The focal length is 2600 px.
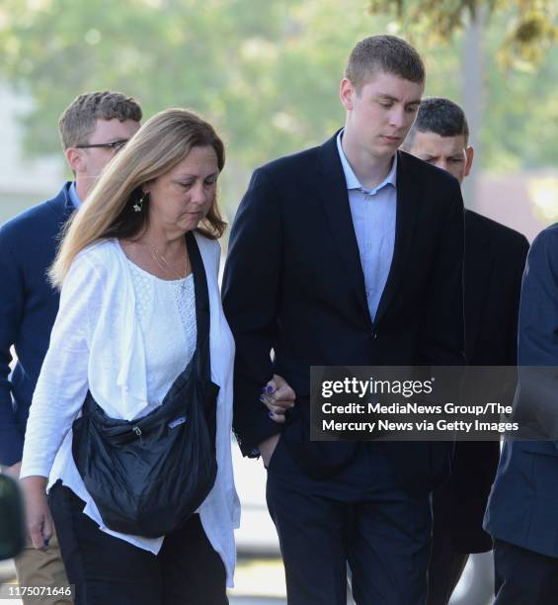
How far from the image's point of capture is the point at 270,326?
8.45 m

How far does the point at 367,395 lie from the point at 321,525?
1.45 ft

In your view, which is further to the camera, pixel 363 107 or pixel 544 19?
pixel 544 19

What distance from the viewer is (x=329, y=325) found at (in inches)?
324

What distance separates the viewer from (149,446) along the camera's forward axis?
24.0ft

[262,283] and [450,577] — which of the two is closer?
[262,283]

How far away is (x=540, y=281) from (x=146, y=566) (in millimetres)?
1466

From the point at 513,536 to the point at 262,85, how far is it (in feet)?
146

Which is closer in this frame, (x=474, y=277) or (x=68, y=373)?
(x=68, y=373)

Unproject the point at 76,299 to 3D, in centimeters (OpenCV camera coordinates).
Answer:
(-58, -1, 752)

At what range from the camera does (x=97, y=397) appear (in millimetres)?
7508

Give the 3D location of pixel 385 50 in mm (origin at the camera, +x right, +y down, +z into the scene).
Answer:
(334, -788, 8156)

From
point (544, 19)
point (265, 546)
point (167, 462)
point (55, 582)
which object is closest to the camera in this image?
point (167, 462)

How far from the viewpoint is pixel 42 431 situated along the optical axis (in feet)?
24.6

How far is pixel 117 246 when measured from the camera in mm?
7703

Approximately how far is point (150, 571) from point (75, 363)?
2.10 feet

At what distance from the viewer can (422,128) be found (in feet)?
32.7

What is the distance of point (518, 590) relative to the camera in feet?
26.7

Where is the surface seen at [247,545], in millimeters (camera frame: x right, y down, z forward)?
(-215, 1649, 17703)

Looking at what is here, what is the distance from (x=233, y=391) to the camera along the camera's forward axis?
8430mm

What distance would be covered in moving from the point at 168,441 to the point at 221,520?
572mm

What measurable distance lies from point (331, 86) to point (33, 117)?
22.6ft

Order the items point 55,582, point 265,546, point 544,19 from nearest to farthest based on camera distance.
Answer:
point 55,582 → point 544,19 → point 265,546
